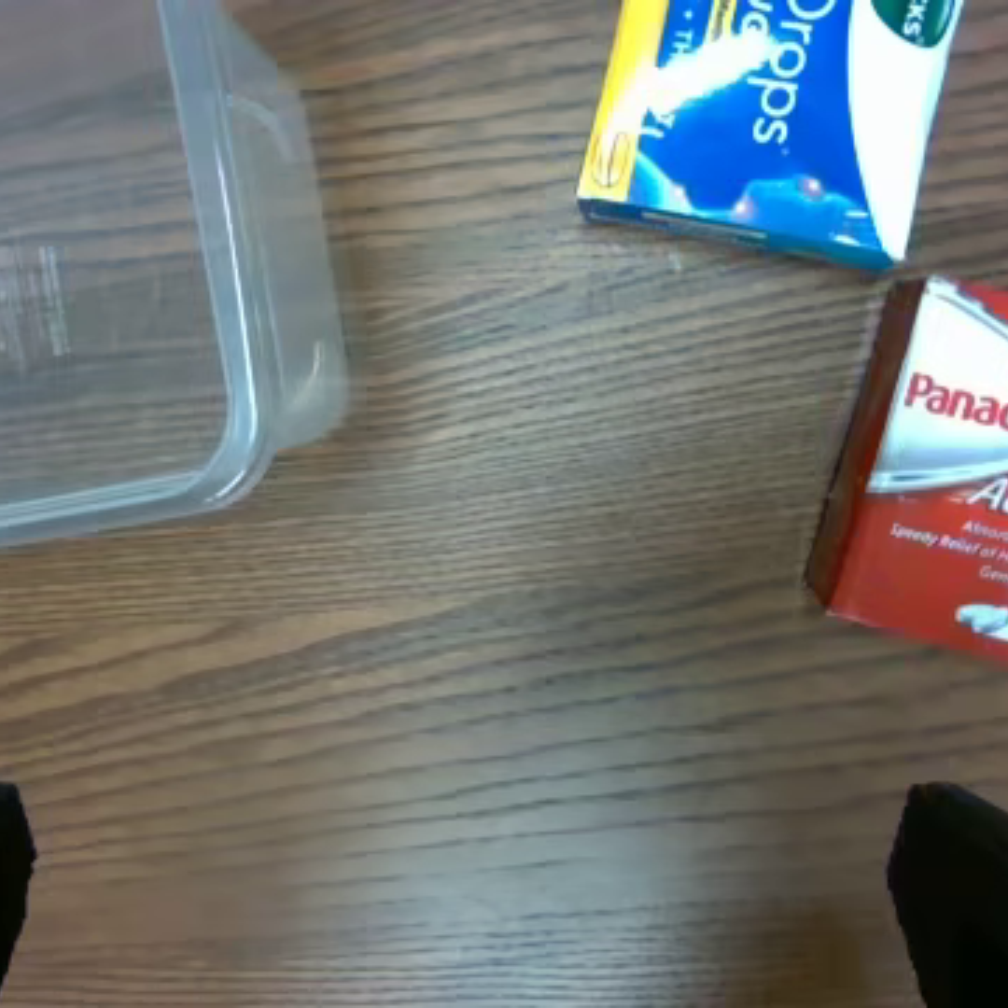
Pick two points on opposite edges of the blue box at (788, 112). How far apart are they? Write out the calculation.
Physical span: about 7.7 cm
Endpoints: (606, 80), (928, 137)
Apparent span = sqrt((928 - 606)^2 + (137 - 80)^2) = 327 px
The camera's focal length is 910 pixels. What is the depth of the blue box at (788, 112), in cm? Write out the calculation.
Depth = focal length * physical span / apparent span = 910 * 7.7 / 327 = 21.4 cm
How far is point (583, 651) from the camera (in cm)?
27.2
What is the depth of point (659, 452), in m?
0.261
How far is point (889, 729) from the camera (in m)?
0.257
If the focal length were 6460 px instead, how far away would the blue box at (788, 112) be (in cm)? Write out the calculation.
Depth = focal length * physical span / apparent span = 6460 * 7.7 / 327 = 152.1 cm
